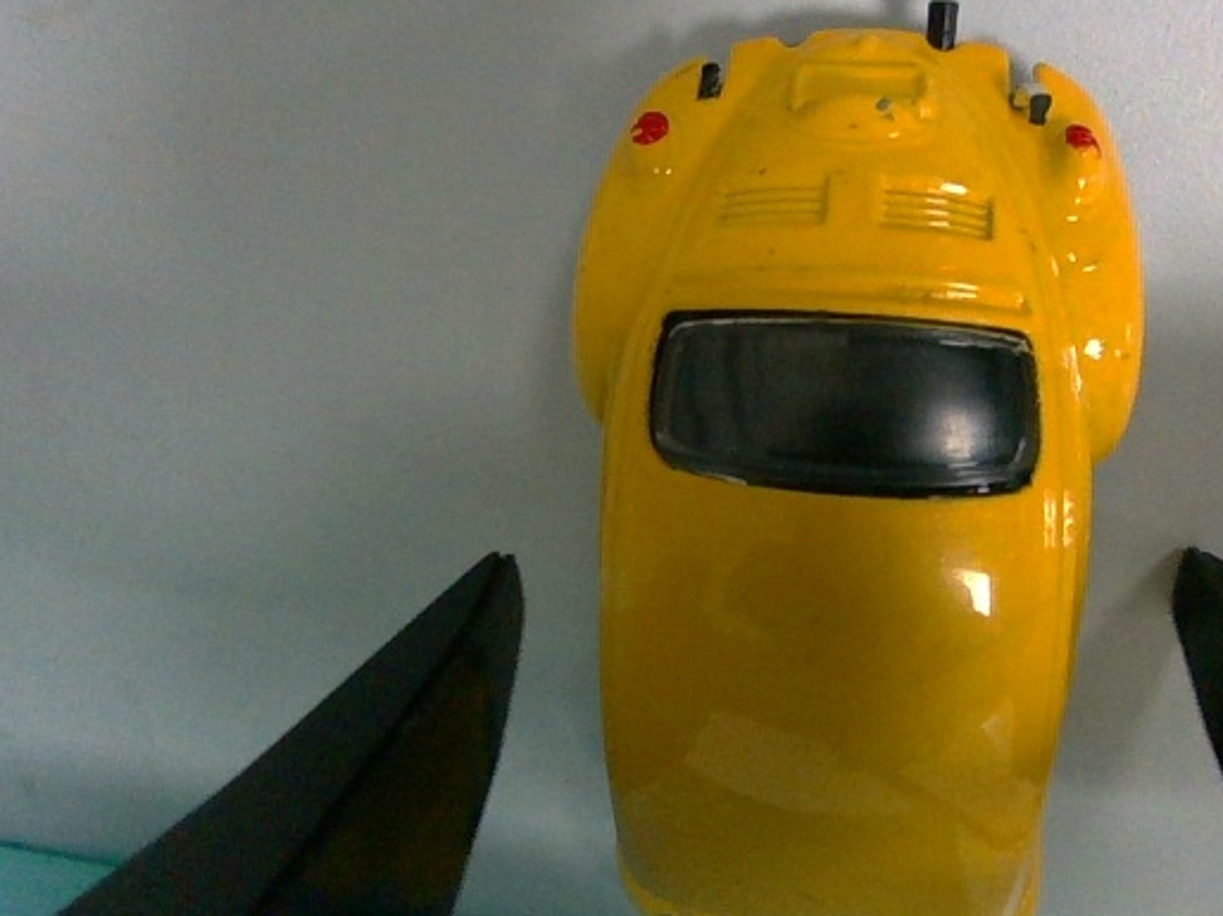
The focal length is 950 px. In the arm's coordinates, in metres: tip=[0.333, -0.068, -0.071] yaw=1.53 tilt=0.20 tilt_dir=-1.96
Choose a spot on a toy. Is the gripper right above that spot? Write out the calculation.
Toy: at (848, 253)
Going straight down, the gripper lands at: (829, 560)
Gap right in the image ≈ 0.001 m
Gap up in the image ≈ 0.040 m
Image right, in the arm's axes = (cos(yaw), sin(yaw)) = (cos(1.53), sin(1.53)) = (0.041, 0.999)
Image up, in the arm's axes = (-sin(yaw), cos(yaw)) = (-0.999, 0.041)
Move = gap right · image right + gap up · image up = 0.001 · (0.041, 0.999) + 0.040 · (-0.999, 0.041) = (-0.040, 0.003) m
Goal = tip + move = (0.333, -0.068) + (-0.040, 0.003) = (0.293, -0.065) m
Distance to move = √((-0.040)² + 0.003²) = 0.040 m
Lined up (within 0.02 m)? 0.040 ≥ 0.02, so no
